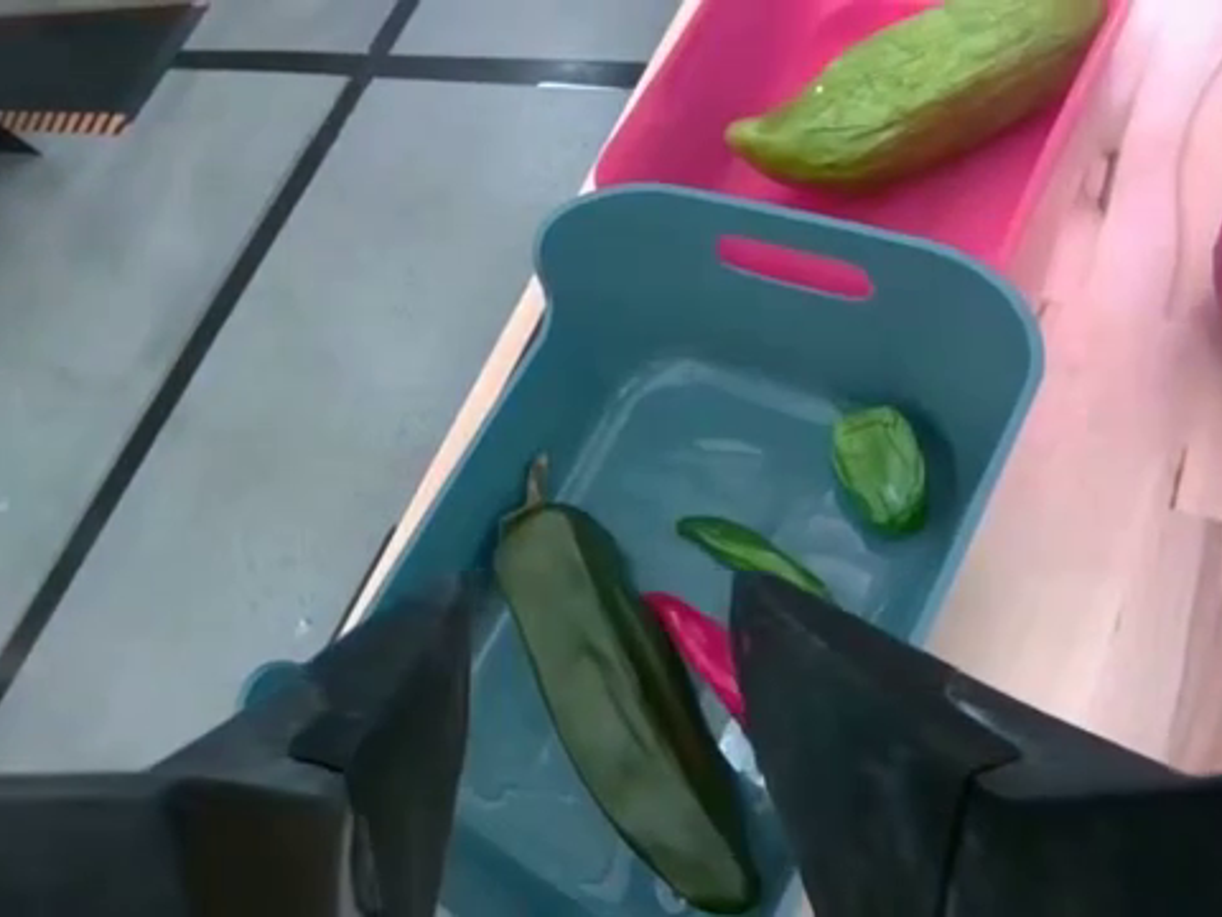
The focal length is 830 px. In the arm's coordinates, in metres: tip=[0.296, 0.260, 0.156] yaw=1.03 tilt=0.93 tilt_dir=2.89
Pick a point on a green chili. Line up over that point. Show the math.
Green chili: at (752, 546)
Going straight down, the gripper lands at: (762, 789)
Gap right in the picture ≈ 0.008 m
Gap up in the picture ≈ 0.070 m
Picture right, in the arm's axes = (cos(yaw), sin(yaw)) = (cos(1.03), sin(1.03)) = (0.515, 0.857)
Picture up, in the arm's axes = (-sin(yaw), cos(yaw)) = (-0.857, 0.515)
Move = gap right × picture right + gap up × picture up = 0.008 × (0.515, 0.857) + 0.070 × (-0.857, 0.515) = (-0.056, 0.043) m
Target = tip + move = (0.296, 0.260) + (-0.056, 0.043) = (0.240, 0.303) m
Length of the move = √((-0.056)² + 0.043²) = 0.071 m
Lined up before the move (within 0.02 m)? 0.071 ≥ 0.02, so no
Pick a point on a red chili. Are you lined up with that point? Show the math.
Red chili: at (701, 648)
Going straight down, the gripper lands at: (762, 789)
Gap right in the picture ≈ -0.011 m
Gap up in the picture ≈ 0.040 m
Picture right, in the arm's axes = (cos(yaw), sin(yaw)) = (cos(1.03), sin(1.03)) = (0.515, 0.857)
Picture up, in the arm's axes = (-sin(yaw), cos(yaw)) = (-0.857, 0.515)
Move = gap right × picture right + gap up × picture up = -0.011 × (0.515, 0.857) + 0.040 × (-0.857, 0.515) = (-0.040, 0.011) m
Target = tip + move = (0.296, 0.260) + (-0.040, 0.011) = (0.256, 0.271) m
Length of the move = √((-0.040)² + 0.011²) = 0.041 m
Lined up (within 0.02 m)? 0.041 ≥ 0.02, so no
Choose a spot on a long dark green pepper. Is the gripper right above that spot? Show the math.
Long dark green pepper: at (619, 689)
Going straight down, the gripper lands at: (762, 789)
Gap right in the picture ≈ -0.032 m
Gap up in the picture ≈ 0.024 m
Picture right, in the arm's axes = (cos(yaw), sin(yaw)) = (cos(1.03), sin(1.03)) = (0.515, 0.857)
Picture up, in the arm's axes = (-sin(yaw), cos(yaw)) = (-0.857, 0.515)
Move = gap right × picture right + gap up × picture up = -0.032 × (0.515, 0.857) + 0.024 × (-0.857, 0.515) = (-0.037, -0.015) m
Target = tip + move = (0.296, 0.260) + (-0.037, -0.015) = (0.259, 0.245) m
Length of the move = √((-0.037)² + (-0.015)²) = 0.040 m
Lined up (within 0.02 m)? 0.040 ≥ 0.02, so no
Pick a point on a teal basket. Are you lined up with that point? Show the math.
Teal basket: at (976, 334)
Going straight down, the gripper lands at: (762, 789)
Gap right in the picture ≈ 0.075 m
Gap up in the picture ≈ 0.093 m
Picture right, in the arm's axes = (cos(yaw), sin(yaw)) = (cos(1.03), sin(1.03)) = (0.515, 0.857)
Picture up, in the arm's axes = (-sin(yaw), cos(yaw)) = (-0.857, 0.515)
Move = gap right × picture right + gap up × picture up = 0.075 × (0.515, 0.857) + 0.093 × (-0.857, 0.515) = (-0.041, 0.112) m
Target = tip + move = (0.296, 0.260) + (-0.041, 0.112) = (0.255, 0.372) m
Length of the move = √((-0.041)² + 0.112²) = 0.119 m
Lined up (within 0.02 m)? 0.119 ≥ 0.02, so no
